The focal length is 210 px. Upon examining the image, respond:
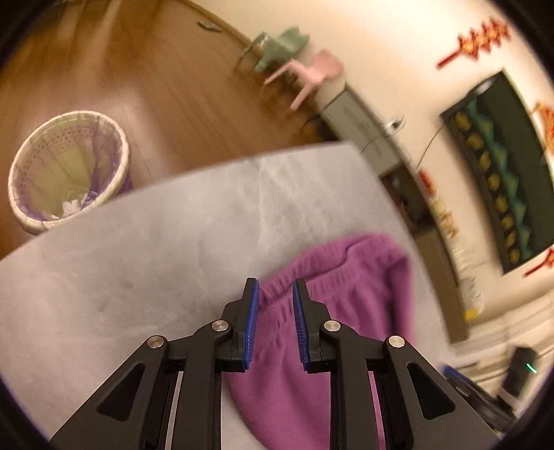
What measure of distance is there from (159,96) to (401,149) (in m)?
1.494

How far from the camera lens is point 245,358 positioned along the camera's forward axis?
0.063m

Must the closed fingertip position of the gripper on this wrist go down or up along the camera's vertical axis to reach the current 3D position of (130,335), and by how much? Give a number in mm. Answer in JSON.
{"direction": "down", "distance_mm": 43}

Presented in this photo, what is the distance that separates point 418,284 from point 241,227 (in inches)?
18.53

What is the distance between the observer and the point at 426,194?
49.06 inches

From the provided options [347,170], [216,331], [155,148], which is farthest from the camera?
[155,148]

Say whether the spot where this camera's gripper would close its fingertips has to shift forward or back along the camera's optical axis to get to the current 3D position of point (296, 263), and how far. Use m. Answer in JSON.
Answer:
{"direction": "forward", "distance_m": 0.082}

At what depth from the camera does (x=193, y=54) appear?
1118 millimetres

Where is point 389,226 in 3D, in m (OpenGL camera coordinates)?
(0.258, 0.004, -0.433)

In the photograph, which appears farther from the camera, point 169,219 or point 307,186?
point 307,186

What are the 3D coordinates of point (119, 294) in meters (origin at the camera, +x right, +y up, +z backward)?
(-0.115, -0.048, -0.121)

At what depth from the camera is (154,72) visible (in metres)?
0.846

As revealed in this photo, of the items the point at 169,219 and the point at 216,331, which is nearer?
the point at 216,331

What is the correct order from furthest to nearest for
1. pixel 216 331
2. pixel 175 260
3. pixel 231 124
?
pixel 231 124 > pixel 175 260 > pixel 216 331

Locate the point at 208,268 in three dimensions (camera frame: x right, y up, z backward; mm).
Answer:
(-56, -33, -171)

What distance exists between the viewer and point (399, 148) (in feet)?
3.774

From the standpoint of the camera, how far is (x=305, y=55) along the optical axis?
1.375 m

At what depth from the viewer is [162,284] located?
144 millimetres

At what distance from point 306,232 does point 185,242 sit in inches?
5.66

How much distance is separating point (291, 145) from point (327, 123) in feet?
1.234

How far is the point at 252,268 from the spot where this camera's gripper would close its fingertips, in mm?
67

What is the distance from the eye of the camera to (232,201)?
0.210 meters

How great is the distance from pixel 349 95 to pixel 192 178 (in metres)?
1.418

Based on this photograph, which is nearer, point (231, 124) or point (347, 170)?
point (347, 170)

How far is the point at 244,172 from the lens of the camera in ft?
0.773

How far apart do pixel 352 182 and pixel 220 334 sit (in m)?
0.390

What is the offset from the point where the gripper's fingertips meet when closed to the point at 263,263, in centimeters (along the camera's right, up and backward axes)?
(-1.1, 0.2, -7.2)
